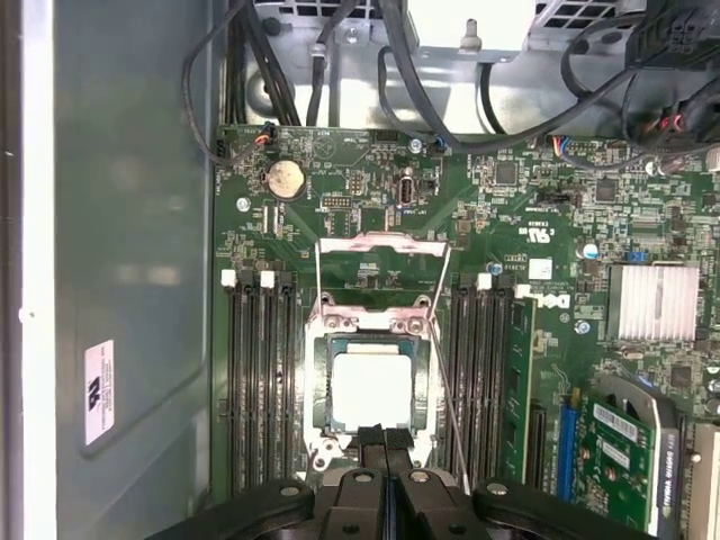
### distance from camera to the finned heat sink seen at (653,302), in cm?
24.9 cm.

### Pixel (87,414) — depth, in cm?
13.8 cm.

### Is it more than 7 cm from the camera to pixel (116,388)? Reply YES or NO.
YES.

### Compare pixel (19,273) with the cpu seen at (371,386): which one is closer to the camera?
Pixel (19,273).

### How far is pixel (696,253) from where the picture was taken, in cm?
25.9 cm.

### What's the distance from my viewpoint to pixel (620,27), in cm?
25.3 cm.

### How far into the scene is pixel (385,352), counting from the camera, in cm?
25.1 cm.

